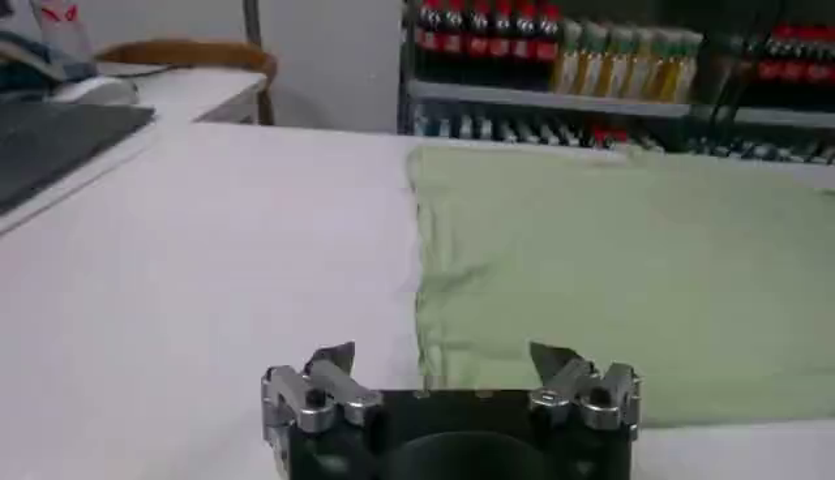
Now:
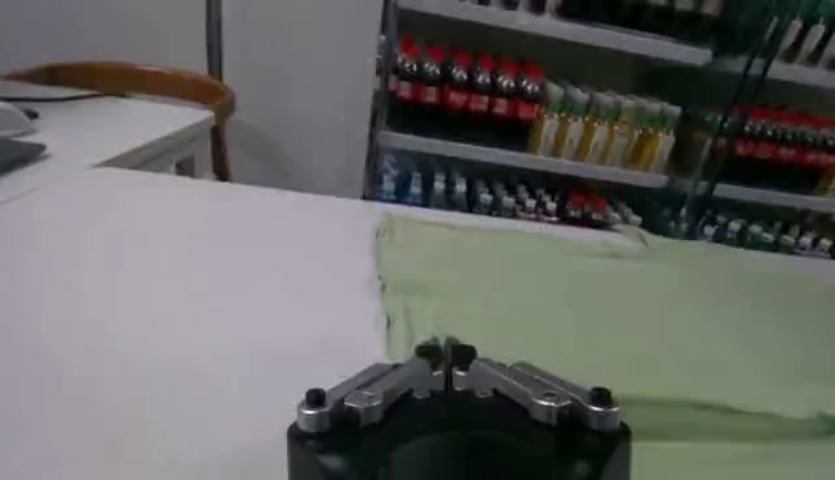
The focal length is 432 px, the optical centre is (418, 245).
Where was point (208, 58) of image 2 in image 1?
[246, 29]
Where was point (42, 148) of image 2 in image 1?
[152, 111]
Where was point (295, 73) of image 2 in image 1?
[326, 33]
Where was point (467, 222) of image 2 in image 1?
[484, 147]
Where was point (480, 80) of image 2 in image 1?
[500, 25]
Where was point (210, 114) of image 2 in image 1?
[263, 76]
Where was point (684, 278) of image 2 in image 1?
[661, 180]
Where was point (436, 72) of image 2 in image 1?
[458, 20]
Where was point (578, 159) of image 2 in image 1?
[599, 95]
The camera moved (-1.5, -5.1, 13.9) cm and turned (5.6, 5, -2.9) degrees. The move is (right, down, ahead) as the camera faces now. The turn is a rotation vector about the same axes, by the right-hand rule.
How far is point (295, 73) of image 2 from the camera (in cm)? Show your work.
Same point in image 1: (326, 33)
Lens distortion: small
With the camera's turn undone = (326, 33) rotated by (-5.6, -5, 2.9) degrees = (300, 74)
Shift in x = 300 − 295 = 5 px, too small to triangulate
Depth by eye ≈ 167.3 cm
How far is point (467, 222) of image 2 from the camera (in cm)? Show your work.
Same point in image 1: (484, 147)
Lens distortion: small
With the camera's turn undone = (484, 147) rotated by (-5.6, -5, 2.9) degrees = (449, 194)
Shift in y = 194 − 222 = -28 px
Pixels from centre = 194 − 245 = -51 px
Depth = (focal length × move down − pixels from centre × move ahead) ÷ shift = (432 × (-5.1) − (-51) × 13.9) ÷ (-28) = (-2203.2 − (-708.9)) ÷ (-28) = -1494.3 ÷ (-28) = 53.4 cm
